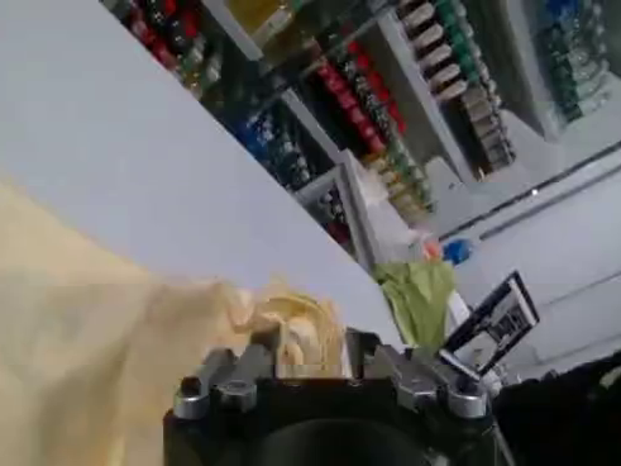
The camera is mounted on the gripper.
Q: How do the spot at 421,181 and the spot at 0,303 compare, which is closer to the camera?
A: spot at 0,303
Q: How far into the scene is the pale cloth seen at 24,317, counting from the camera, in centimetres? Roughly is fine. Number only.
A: 19
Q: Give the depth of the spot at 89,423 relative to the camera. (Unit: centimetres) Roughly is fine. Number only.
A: 19
